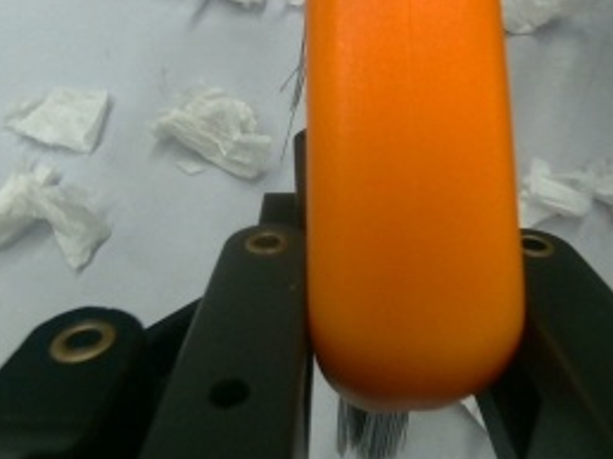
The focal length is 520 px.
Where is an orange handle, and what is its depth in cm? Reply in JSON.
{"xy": [414, 234], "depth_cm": 6.8}
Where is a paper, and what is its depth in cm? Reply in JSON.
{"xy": [60, 120], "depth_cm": 21.9}
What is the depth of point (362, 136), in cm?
7.1
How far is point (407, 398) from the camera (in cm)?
6.9
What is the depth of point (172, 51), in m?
0.240
